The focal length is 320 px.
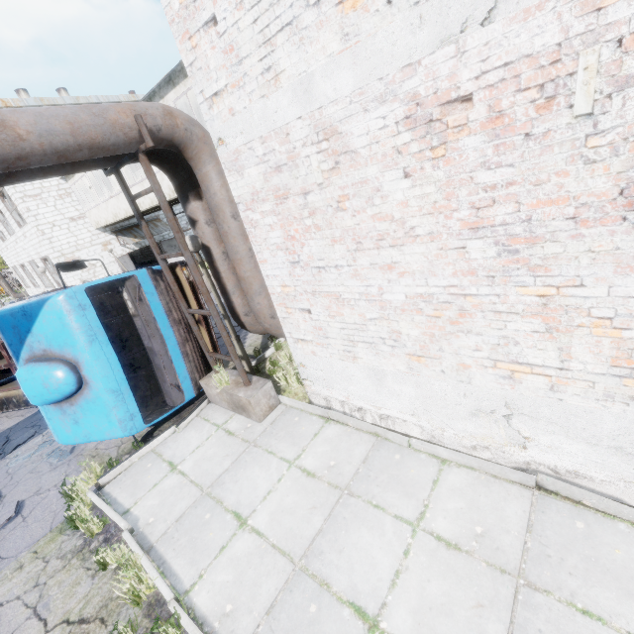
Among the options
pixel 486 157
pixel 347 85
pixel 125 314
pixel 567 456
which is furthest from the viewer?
pixel 125 314

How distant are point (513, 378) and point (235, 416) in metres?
4.99

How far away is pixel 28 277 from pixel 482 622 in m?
35.8

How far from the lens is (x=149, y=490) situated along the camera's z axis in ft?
17.3

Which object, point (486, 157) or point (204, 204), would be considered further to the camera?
point (204, 204)

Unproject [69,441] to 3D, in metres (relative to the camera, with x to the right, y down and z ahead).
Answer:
(-4.64, 2.34, 5.96)

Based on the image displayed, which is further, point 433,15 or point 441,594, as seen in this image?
point 441,594

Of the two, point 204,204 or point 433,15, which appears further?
point 204,204

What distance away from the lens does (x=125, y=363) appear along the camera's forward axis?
7.31 m

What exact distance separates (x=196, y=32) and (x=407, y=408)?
5.30 m

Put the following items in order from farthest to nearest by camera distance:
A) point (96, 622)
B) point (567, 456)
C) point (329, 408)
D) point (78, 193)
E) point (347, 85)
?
1. point (78, 193)
2. point (329, 408)
3. point (96, 622)
4. point (567, 456)
5. point (347, 85)

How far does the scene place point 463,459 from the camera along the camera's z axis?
13.3 feet

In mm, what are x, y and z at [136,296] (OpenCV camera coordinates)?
(-3491, -392, 6121)

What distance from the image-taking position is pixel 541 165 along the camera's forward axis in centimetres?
235

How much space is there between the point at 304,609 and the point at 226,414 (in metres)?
3.85

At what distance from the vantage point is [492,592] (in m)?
2.92

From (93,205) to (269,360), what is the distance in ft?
61.3

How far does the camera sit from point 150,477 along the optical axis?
5520 mm

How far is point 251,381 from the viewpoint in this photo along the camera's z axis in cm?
623

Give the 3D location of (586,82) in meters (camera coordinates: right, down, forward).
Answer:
(1.72, -1.49, 2.02)

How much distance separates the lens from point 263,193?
4.15 metres

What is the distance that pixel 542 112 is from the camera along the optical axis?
7.25 ft

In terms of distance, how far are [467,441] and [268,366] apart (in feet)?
15.8
